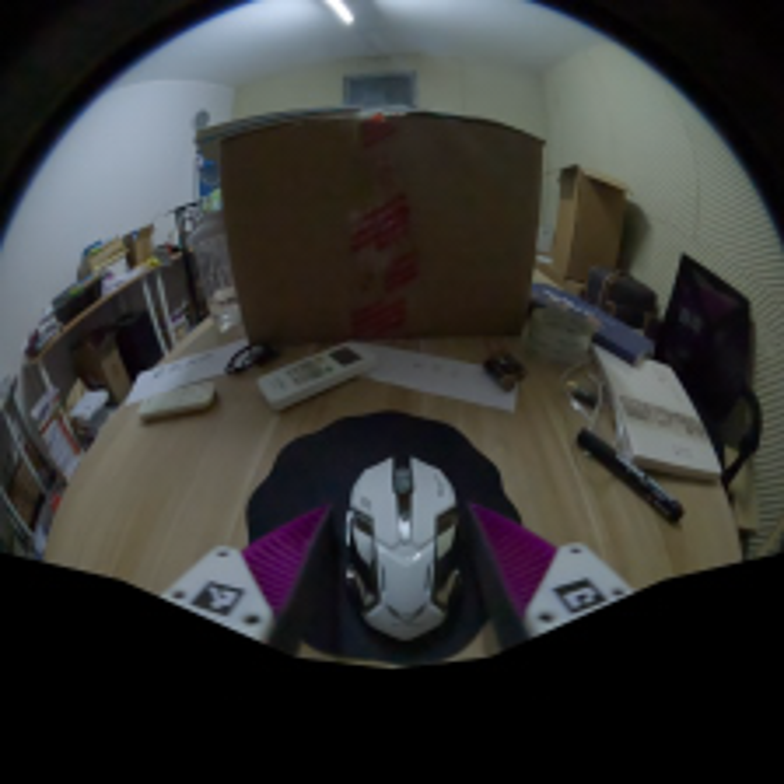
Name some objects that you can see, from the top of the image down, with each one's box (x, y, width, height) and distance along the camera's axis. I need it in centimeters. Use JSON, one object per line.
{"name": "large cardboard box", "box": [220, 112, 322, 231], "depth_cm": 32.9}
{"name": "large cardboard box", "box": [553, 164, 73, 120], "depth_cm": 132.6}
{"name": "clear plastic container", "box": [189, 214, 53, 118], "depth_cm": 39.5}
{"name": "clear plastic container", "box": [528, 308, 70, 56], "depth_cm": 35.7}
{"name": "white paper sheet", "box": [126, 340, 119, 66], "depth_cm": 38.9}
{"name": "white remote control", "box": [259, 343, 115, 67], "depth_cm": 31.9}
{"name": "white paper sheet", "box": [360, 343, 158, 70], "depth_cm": 36.3}
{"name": "small brown object", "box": [483, 354, 42, 38], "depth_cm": 34.1}
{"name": "white remote control", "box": [140, 382, 74, 42], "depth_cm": 30.7}
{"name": "black mouse pad", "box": [245, 413, 273, 252], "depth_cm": 24.5}
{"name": "white computer mouse", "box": [346, 458, 112, 182], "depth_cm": 17.6}

